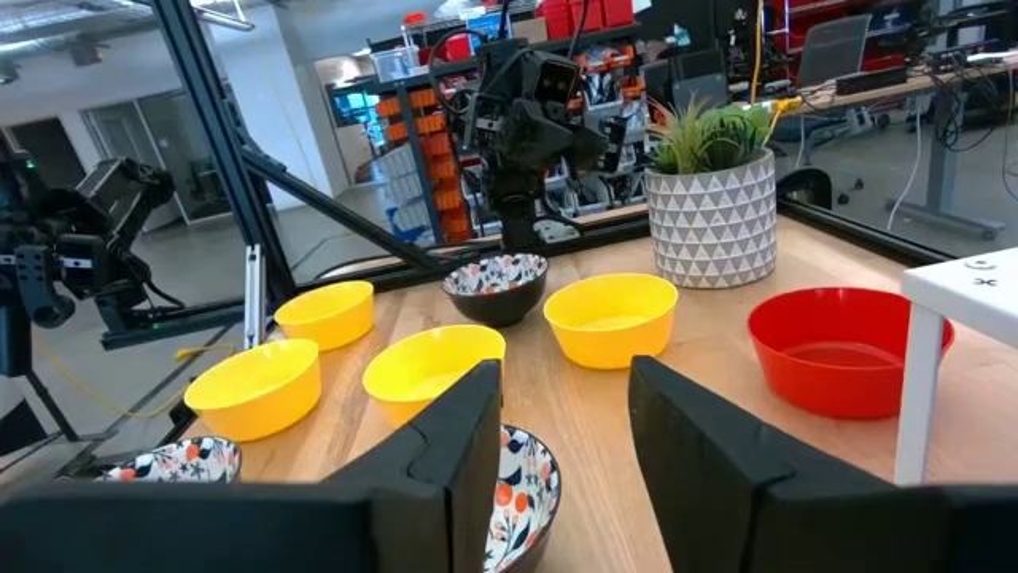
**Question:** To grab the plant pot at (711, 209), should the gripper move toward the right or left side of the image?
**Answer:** right

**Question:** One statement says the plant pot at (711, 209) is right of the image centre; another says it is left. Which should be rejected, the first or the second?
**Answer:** the second

